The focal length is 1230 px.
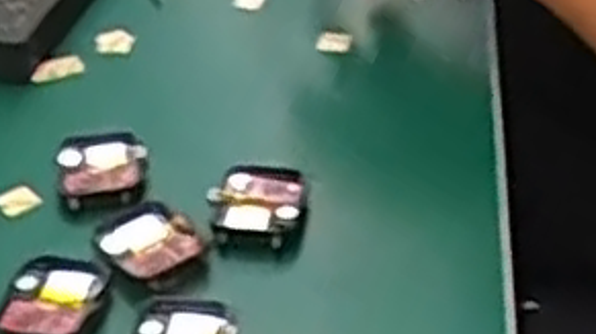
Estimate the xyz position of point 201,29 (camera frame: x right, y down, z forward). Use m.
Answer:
(-0.052, -0.074, 0.659)

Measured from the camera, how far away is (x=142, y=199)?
53.1 centimetres

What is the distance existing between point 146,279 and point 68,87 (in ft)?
0.56

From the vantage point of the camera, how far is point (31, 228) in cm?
51.9

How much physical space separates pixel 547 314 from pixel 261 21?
221 mm

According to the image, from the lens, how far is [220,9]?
661mm

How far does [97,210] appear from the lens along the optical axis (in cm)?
52.4

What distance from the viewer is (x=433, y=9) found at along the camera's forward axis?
2.209 ft

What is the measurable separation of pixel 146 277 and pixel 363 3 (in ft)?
0.83

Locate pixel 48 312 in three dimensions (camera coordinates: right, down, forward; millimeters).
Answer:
(-95, 55, 472)

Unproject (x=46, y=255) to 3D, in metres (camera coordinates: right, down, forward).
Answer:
(-0.101, 0.035, 0.496)

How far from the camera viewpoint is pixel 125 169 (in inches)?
21.06

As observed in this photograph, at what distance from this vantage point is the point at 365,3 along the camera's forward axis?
2.225 ft

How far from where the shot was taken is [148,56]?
644mm

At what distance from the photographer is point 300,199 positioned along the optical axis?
52.0cm
